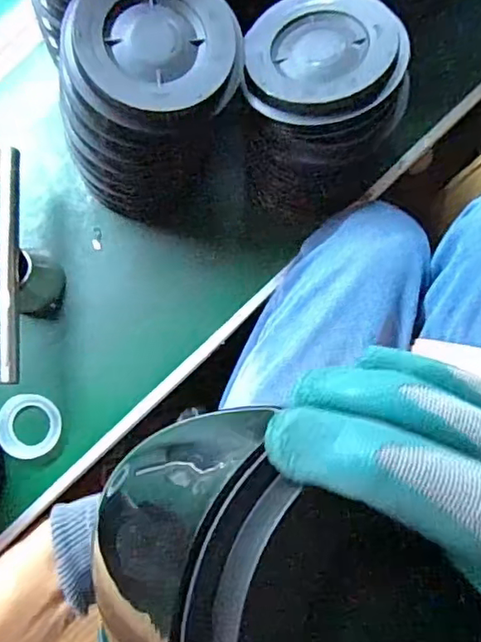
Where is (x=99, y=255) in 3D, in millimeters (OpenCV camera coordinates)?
(-135, -62, 540)

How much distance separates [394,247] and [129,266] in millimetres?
241

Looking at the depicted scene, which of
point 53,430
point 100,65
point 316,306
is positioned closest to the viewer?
point 100,65

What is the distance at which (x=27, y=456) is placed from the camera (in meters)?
0.501

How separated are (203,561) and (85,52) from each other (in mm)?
351

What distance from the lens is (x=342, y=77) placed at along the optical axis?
16.54 inches

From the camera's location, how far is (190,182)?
53.3cm

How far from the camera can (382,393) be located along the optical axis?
14.7cm

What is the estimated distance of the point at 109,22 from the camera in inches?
15.40

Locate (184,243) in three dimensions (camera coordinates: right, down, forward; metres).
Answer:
(-0.055, -0.073, 0.553)

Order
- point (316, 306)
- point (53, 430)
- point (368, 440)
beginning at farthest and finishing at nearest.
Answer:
point (53, 430), point (316, 306), point (368, 440)

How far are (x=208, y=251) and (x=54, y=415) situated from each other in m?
0.213

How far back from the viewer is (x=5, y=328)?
1.533 feet

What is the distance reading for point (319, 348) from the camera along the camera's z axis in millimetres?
451

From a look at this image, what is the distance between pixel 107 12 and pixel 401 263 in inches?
11.00

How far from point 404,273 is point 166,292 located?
22.1 cm

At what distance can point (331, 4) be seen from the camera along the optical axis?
44.7 centimetres

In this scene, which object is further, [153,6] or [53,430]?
[53,430]

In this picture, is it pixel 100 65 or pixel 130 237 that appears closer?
pixel 100 65

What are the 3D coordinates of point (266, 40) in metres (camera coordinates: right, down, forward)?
(0.018, -0.207, 0.441)

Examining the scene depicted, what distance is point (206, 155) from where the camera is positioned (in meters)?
0.526

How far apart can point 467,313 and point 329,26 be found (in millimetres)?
233

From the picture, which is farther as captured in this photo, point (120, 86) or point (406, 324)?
point (406, 324)
